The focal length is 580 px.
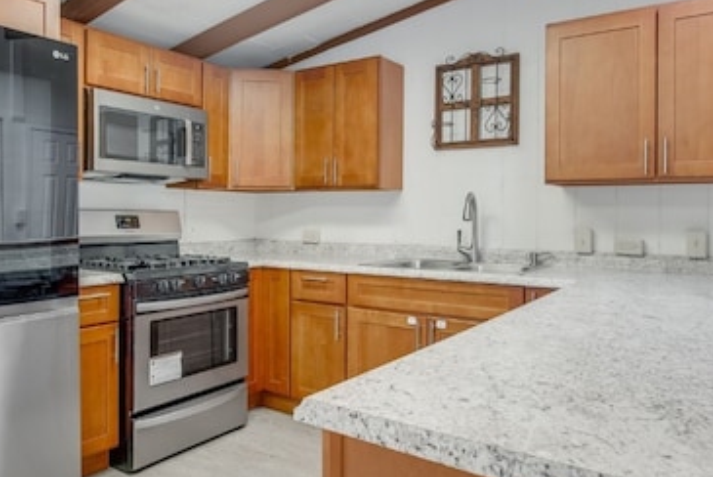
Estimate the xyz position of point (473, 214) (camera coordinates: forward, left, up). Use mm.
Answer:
(3459, -667, 144)

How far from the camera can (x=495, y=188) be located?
11.4 feet

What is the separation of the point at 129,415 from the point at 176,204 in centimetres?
144

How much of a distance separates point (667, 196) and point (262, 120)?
2338 millimetres

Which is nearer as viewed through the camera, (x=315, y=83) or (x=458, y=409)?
(x=458, y=409)

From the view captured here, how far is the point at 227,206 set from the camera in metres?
4.05

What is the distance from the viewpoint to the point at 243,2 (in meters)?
3.20

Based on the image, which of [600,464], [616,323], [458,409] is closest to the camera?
[600,464]

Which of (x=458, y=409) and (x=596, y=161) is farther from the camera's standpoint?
(x=596, y=161)

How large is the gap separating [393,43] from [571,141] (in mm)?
1495

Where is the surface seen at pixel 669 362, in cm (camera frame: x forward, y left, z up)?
(109, -55, -22)

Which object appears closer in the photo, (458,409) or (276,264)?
(458,409)

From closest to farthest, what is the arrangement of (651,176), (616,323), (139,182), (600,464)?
(600,464), (616,323), (651,176), (139,182)

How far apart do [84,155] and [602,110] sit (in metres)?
2.49

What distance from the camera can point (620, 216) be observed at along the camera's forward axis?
123 inches

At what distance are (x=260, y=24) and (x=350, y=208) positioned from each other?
133 centimetres

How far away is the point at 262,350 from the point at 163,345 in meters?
0.87

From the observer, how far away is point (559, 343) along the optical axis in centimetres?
123

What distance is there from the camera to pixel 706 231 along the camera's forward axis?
2.95 meters

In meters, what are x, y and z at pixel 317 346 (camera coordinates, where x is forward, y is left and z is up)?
(3.37, 0.24, -0.63)

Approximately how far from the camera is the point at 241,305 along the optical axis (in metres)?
3.23

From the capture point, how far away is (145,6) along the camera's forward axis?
3019mm

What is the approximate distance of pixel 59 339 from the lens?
2.05m
